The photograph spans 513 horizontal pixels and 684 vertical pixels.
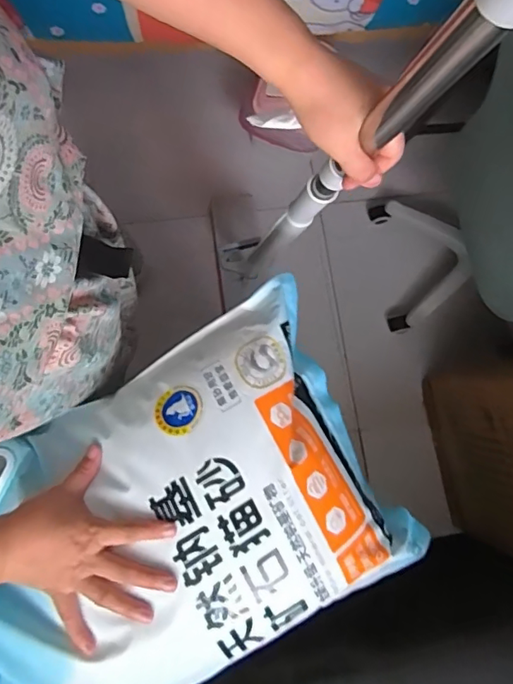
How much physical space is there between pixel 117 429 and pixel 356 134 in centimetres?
38.3

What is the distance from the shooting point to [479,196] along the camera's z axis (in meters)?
1.364

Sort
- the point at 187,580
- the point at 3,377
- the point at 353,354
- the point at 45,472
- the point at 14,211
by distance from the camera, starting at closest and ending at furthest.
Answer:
the point at 14,211, the point at 3,377, the point at 187,580, the point at 45,472, the point at 353,354

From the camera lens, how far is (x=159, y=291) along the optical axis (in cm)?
122.7

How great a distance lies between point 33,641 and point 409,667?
87.5cm

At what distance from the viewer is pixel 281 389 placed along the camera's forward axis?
0.555m

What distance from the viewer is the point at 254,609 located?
0.535 metres

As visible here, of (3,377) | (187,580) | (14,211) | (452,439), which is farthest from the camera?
(452,439)

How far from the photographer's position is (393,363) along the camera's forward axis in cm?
141.9

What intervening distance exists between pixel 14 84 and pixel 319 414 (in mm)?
451

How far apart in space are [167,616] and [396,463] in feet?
3.340

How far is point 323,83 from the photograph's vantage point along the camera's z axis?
32.2cm

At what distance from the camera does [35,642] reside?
0.530 metres

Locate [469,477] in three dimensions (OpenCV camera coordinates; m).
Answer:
(0.469, 0.284, 1.194)

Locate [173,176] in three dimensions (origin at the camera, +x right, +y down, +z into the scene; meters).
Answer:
(-0.264, -0.532, 1.546)

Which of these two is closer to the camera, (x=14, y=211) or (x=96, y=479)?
(x=14, y=211)

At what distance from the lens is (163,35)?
1.004 m

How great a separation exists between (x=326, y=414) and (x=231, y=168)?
1103 mm

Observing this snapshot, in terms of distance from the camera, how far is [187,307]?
3.994 feet

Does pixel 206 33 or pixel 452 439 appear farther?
pixel 452 439

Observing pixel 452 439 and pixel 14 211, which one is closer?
pixel 14 211

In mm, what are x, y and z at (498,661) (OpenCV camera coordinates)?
(484, 621, 1150)

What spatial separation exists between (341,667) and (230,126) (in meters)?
1.354
